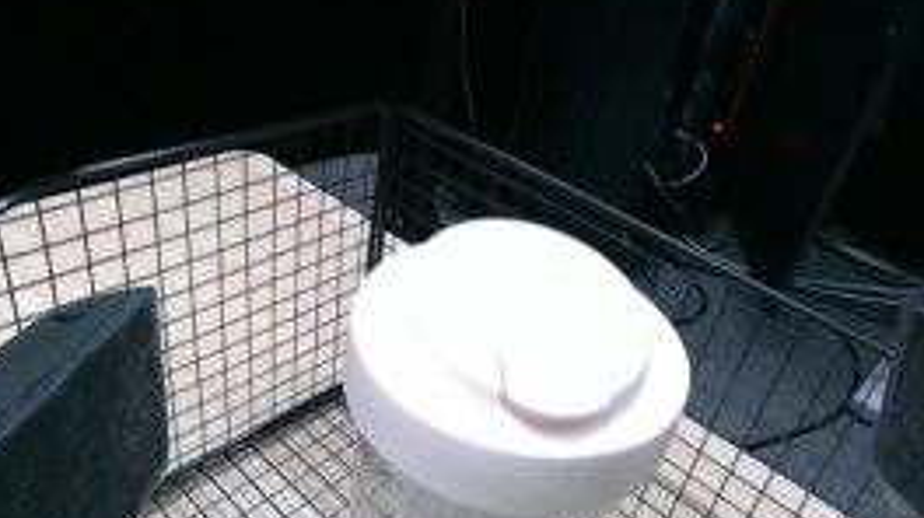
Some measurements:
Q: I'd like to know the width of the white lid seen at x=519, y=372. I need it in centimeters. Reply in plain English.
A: Around 7.9 centimetres across.
